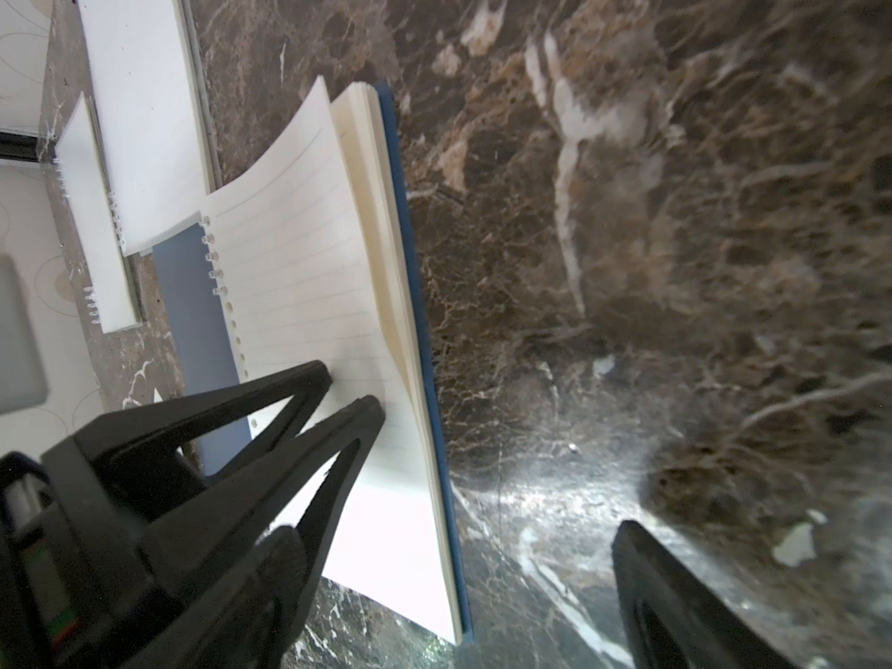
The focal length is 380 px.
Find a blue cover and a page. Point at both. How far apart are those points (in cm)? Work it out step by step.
Blue cover: pixel (381, 87), depth ≈ 13.6 cm
Page: pixel (285, 238), depth ≈ 18.6 cm
Offset in the image plane ≈ 7.0 cm
Depth offset = 18.6 − 13.6 = 5.0 cm
Distance = √(offset in the image plane² + depth offset²) = √(7.0² + 5.0²) = 8.6 cm
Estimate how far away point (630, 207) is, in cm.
9.4
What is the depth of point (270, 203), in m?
0.189
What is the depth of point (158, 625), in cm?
9.0
